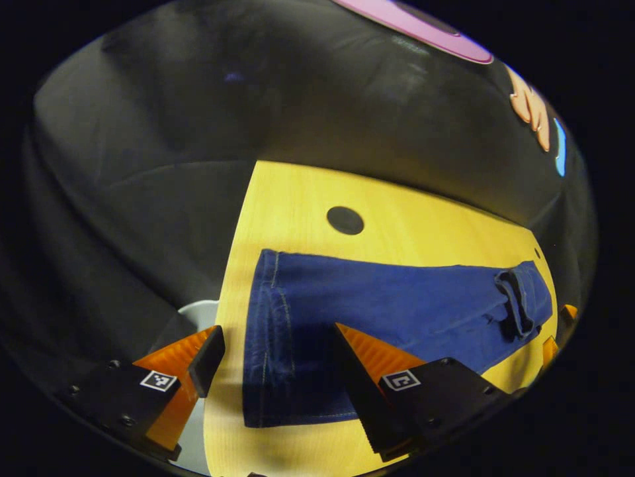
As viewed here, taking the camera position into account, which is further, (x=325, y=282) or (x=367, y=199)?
(x=367, y=199)

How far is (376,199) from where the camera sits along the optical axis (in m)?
0.345

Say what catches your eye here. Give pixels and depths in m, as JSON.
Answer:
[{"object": "cuffs", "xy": [271, 330], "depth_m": 0.162}, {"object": "yellow table", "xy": [294, 212], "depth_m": 0.282}]

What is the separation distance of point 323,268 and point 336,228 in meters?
0.076

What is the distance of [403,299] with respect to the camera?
21.6 centimetres

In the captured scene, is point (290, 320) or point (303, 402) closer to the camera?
point (303, 402)

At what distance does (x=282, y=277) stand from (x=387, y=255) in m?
0.145

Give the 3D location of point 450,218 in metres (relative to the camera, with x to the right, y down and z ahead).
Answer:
(0.278, -0.046, 0.376)

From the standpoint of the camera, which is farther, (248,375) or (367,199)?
(367,199)

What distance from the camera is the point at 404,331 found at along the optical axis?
18.6 cm

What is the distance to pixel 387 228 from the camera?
0.305 meters

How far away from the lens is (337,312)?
0.624ft

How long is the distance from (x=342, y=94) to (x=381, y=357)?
1.075 ft

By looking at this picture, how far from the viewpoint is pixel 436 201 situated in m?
0.398

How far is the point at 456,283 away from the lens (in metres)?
0.249

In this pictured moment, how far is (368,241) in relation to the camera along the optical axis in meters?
0.278

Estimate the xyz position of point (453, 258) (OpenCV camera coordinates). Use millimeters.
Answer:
(232, 35, 303)
